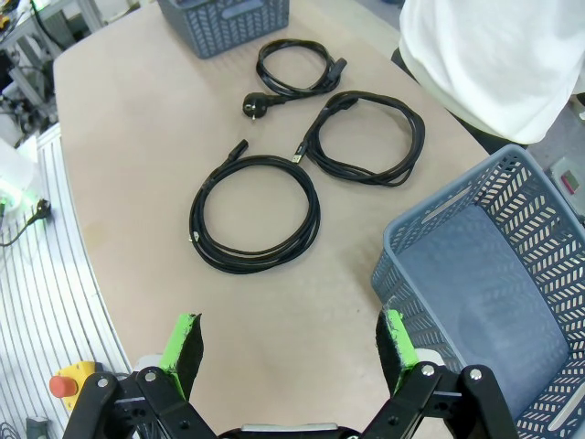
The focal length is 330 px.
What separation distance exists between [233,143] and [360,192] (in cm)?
19.8

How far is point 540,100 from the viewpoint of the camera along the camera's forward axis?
36.6 cm

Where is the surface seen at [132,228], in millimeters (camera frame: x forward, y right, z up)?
(423, -225, -2)

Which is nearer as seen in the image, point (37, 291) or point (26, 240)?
point (37, 291)

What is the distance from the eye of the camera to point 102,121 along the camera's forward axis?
50.9 cm

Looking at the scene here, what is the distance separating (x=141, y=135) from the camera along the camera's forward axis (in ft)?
1.607

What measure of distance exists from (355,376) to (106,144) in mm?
515

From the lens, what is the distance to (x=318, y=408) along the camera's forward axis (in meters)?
0.331

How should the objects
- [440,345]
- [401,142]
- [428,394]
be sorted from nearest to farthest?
[428,394] → [440,345] → [401,142]

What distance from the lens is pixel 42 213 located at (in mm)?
560

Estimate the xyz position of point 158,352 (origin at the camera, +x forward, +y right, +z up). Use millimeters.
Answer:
(358, -165, -152)

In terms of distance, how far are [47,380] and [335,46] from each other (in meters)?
0.840

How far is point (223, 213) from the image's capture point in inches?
16.81

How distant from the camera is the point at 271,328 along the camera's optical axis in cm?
36.9

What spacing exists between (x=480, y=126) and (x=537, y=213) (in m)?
0.205

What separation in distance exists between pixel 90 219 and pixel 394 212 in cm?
43.5

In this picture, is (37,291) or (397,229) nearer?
(397,229)

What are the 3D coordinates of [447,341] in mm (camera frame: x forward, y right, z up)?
(245, 127, -96)

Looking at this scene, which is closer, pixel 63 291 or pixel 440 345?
pixel 440 345

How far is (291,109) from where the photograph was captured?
0.496 metres

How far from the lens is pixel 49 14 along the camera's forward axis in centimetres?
104.6

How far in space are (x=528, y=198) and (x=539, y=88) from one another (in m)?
0.179

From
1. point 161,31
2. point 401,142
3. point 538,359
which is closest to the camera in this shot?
point 538,359
